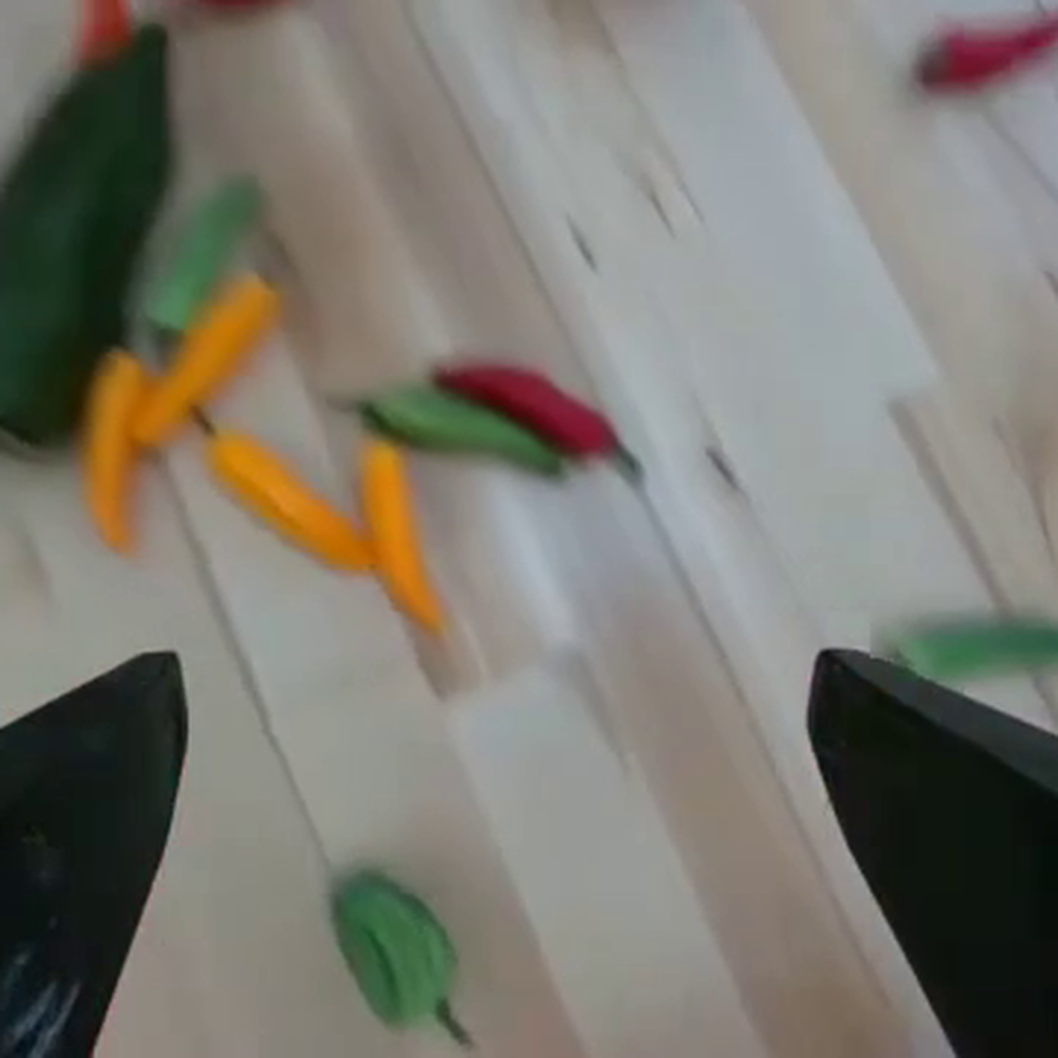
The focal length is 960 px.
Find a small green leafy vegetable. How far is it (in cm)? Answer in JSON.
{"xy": [389, 936], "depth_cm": 23.7}
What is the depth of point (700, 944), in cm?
25.2
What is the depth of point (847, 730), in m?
0.099
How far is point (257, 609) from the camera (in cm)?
26.7
